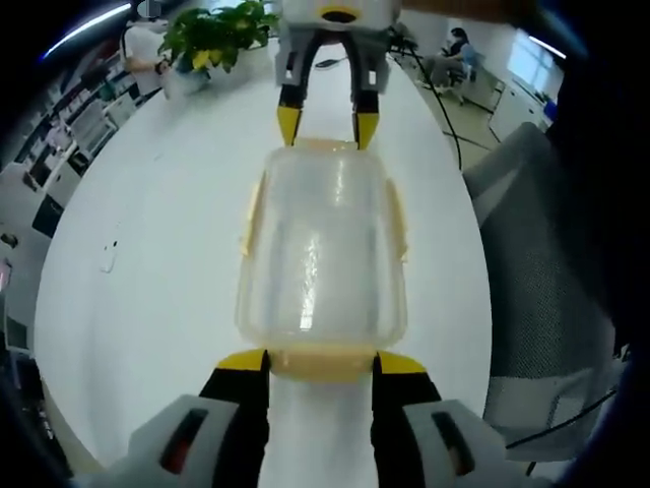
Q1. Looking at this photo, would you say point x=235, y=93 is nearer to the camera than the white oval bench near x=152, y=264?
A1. no

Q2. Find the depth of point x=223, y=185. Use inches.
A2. 11.1 in

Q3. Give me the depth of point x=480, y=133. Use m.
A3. 1.820 m

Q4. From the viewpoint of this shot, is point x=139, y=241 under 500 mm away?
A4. yes

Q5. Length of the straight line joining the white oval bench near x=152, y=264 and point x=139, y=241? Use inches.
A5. 2.5 in

